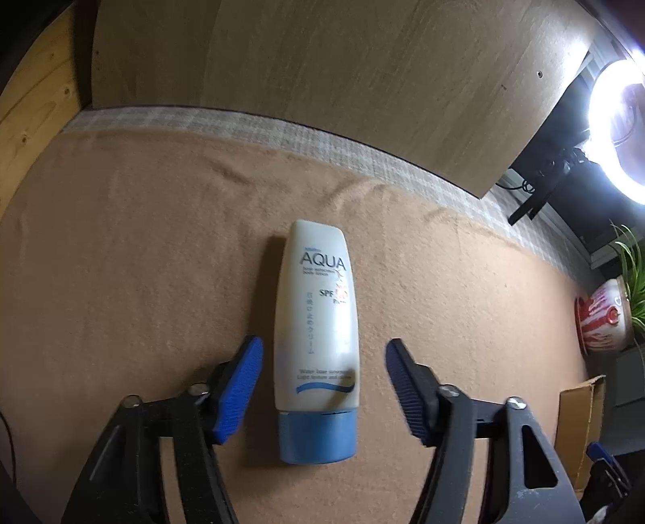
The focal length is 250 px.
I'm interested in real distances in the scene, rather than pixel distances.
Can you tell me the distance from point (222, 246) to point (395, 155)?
21.9 centimetres

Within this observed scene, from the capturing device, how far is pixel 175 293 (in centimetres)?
13.1

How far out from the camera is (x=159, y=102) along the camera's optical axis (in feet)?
0.594

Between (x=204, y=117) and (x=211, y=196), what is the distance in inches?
4.49

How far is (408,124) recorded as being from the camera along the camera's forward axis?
0.728ft

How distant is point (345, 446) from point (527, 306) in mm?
296

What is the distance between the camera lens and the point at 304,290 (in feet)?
0.435

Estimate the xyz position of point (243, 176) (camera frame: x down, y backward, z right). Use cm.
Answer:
(-7.7, -17.8, -6.3)

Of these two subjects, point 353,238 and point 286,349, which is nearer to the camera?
point 286,349

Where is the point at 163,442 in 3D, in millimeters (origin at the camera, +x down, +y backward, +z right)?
(96, -95, -91)

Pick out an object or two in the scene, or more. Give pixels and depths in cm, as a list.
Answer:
- orange-tan blanket [121,250]: 12.7 cm
- white sunscreen tube [317,323]: 12.6 cm

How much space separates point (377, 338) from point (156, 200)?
0.617 feet

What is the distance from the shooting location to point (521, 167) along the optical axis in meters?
0.295

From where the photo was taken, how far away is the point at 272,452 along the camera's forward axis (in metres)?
0.114

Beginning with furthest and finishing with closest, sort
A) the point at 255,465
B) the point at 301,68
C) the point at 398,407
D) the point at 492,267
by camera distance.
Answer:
1. the point at 492,267
2. the point at 301,68
3. the point at 398,407
4. the point at 255,465

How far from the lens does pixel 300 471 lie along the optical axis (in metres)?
0.113

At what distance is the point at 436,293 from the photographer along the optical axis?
195mm

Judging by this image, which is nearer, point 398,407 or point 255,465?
point 255,465
